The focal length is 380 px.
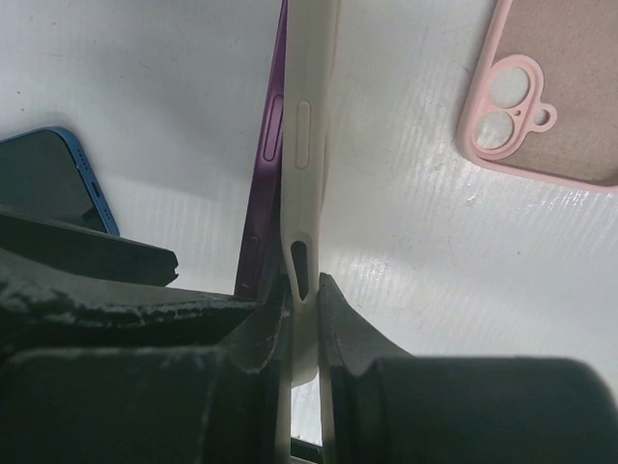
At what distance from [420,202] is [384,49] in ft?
0.223

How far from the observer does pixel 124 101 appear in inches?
7.04

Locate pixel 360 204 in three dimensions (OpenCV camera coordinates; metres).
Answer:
(0.024, -0.015, 0.179)

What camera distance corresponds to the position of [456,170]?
0.168m

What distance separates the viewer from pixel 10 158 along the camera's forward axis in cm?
19.0

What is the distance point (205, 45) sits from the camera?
16.5cm

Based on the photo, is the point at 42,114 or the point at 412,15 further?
the point at 42,114

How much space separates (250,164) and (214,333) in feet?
0.333

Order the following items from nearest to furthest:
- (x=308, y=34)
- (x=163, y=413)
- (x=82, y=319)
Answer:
1. (x=163, y=413)
2. (x=82, y=319)
3. (x=308, y=34)

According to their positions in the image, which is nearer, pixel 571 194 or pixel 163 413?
pixel 163 413

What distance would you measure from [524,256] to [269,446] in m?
0.159

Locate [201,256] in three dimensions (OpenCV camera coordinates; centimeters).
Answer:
(-5.8, 1.0, 20.1)

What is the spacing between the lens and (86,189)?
0.626ft

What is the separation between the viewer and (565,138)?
15.6 centimetres

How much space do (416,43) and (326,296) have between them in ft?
0.365

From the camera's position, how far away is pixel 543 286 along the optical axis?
180mm

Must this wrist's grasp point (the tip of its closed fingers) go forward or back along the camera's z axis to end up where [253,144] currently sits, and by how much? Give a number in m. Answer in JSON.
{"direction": "forward", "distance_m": 0.028}

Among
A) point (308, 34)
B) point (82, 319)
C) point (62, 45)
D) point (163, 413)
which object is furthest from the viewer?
point (62, 45)

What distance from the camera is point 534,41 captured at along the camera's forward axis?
146 mm

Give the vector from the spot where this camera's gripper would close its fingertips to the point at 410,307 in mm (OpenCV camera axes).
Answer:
(53, 19, 45)

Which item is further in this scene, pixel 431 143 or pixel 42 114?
pixel 42 114

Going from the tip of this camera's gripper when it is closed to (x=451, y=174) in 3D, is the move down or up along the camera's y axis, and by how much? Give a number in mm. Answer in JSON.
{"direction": "up", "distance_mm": 46}

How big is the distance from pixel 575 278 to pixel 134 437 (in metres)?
0.203

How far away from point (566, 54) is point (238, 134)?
13.9cm

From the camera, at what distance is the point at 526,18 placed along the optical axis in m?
0.144

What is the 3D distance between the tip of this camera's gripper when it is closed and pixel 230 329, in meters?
0.051

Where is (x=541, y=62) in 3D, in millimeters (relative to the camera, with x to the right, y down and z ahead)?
(92, -69, 148)
